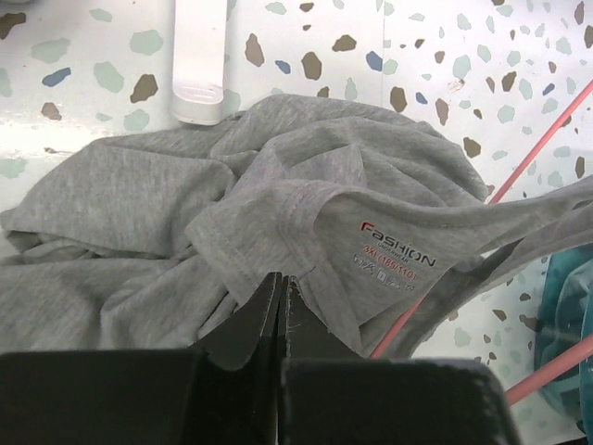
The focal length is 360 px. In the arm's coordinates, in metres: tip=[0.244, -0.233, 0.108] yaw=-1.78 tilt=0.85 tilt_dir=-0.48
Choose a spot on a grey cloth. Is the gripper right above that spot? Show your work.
Grey cloth: pixel (151, 234)
Where the gripper would land: (244, 257)
Gap right in the image ~ -0.055 m
Gap up in the image ~ 0.018 m
Image right, in the arm's axes = (cos(yaw), sin(yaw)) = (cos(-1.78), sin(-1.78)) = (-0.208, -0.978)
Image up, in the arm's axes = (-sin(yaw), cos(yaw)) = (0.978, -0.208)
Move = gap right * image right + gap up * image up = -0.055 * (-0.208, -0.978) + 0.018 * (0.978, -0.208) = (0.029, 0.050) m
Target = tip + move = (0.244, -0.233) + (0.029, 0.050) = (0.273, -0.183) m
Distance to move = sqrt(0.029**2 + 0.050**2) = 0.058 m
Lined up (within 0.02 m)? 0.058 >= 0.02, so no
